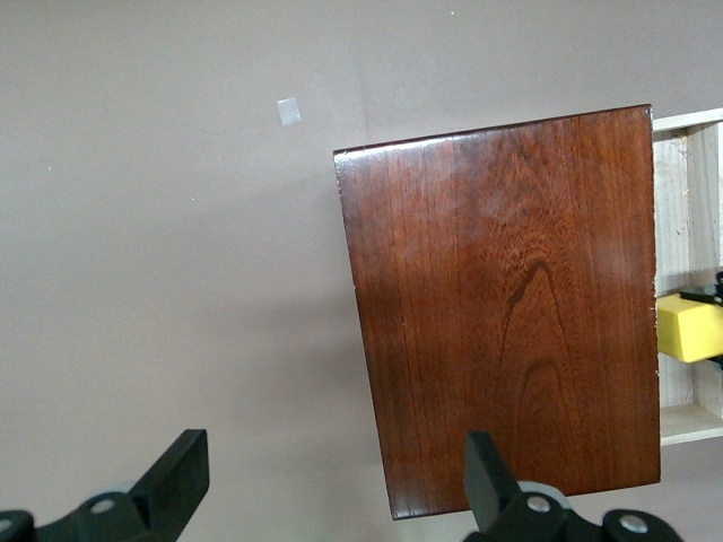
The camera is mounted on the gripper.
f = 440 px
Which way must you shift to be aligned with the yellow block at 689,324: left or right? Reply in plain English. With the gripper as reference, the yellow block at 689,324 sits to the right.
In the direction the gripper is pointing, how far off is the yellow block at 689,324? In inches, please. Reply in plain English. In the gripper's forward direction, the gap from the tips to the yellow block at 689,324 measures 9.9 inches.
